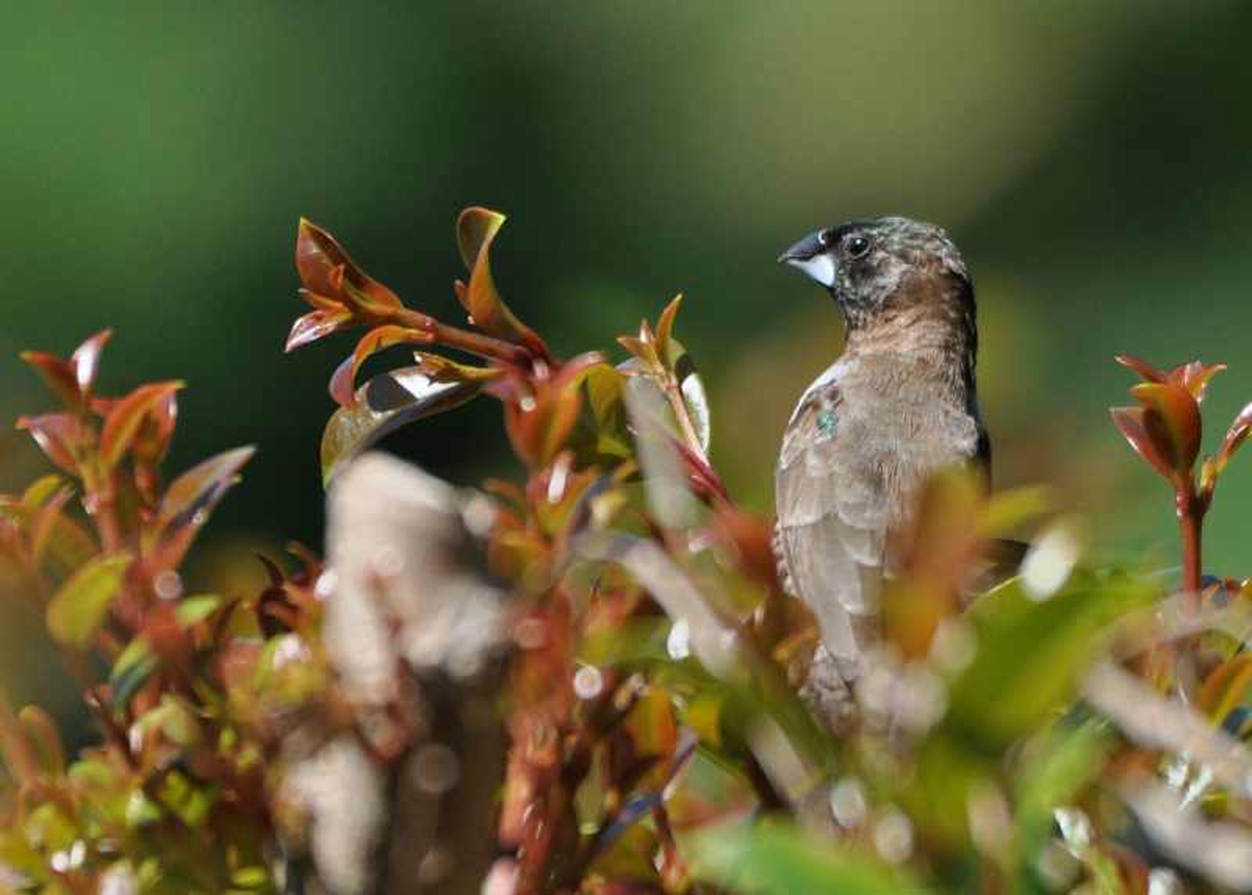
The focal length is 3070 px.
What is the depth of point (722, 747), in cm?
35.7
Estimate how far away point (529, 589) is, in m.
0.347
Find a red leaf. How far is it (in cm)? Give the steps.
Location: (485, 283)
Endpoints: (465, 210), (514, 343)
Apparent size = √((514 − 465)² + (343 − 210)²) = 142 px
True size ≈ 1.8 cm
Distance = focal length × true size / apparent size = 3070 × 1.8 / 142 = 38.9 cm
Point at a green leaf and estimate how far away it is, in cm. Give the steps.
Location: (1035, 653)
Endpoints: (955, 728), (1126, 576)
Apparent size = √((1126 − 955)² + (728 − 576)²) = 229 px
True size ≈ 2.4 cm
Distance = focal length × true size / apparent size = 3070 × 2.4 / 229 = 32.2 cm
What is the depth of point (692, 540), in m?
0.365
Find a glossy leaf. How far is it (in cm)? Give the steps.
Location: (387, 412)
Endpoints: (321, 449), (478, 382)
Apparent size = √((478 − 321)² + (449 − 382)²) = 171 px
True size ≈ 2.2 cm
Distance = focal length × true size / apparent size = 3070 × 2.2 / 171 = 39.5 cm
